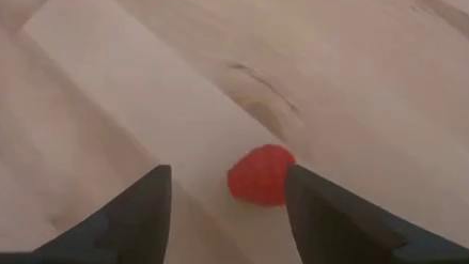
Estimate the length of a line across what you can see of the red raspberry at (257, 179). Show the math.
Physical size ≈ 2.3 cm
Edges: (252, 202), (267, 145)
Size in the image = √((267 − 252)² + (202 − 145)²) = 59 px
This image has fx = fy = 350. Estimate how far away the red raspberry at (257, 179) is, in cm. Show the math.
Distance from the camera = focal length × physical size ÷ size in the image = 350 × 2.3 ÷ 59 = 13.6 cm
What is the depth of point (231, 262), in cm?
14.0
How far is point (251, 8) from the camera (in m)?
0.160
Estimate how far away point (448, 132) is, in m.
0.140
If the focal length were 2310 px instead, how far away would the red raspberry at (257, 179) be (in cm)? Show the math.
Distance from the camera = focal length × physical size ÷ size in the image = 2310 × 2.3 ÷ 59 = 90.1 cm
